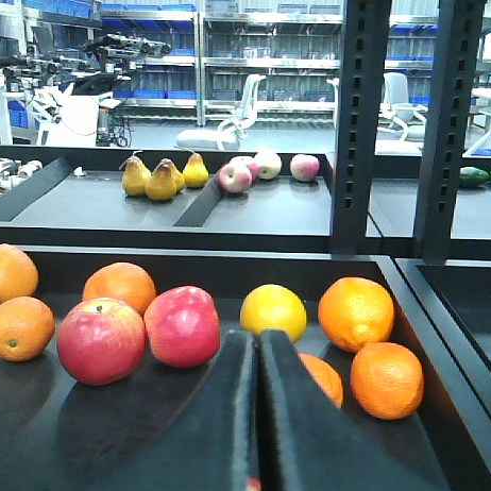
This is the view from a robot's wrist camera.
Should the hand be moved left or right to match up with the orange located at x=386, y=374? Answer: right
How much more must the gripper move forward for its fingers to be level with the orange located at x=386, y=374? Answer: about 0.342m
